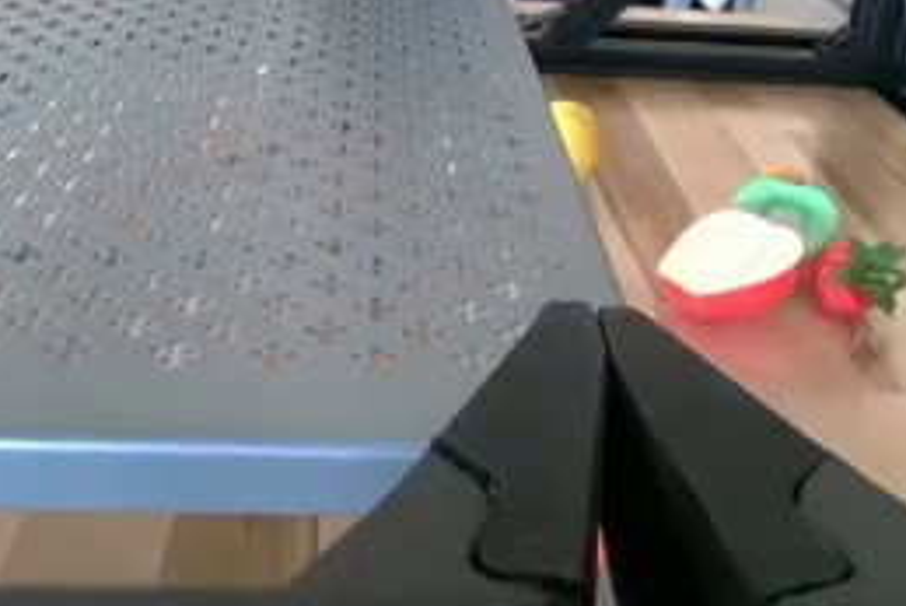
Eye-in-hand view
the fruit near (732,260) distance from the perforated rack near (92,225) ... 32.6 centimetres
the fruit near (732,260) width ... 6.0 centimetres
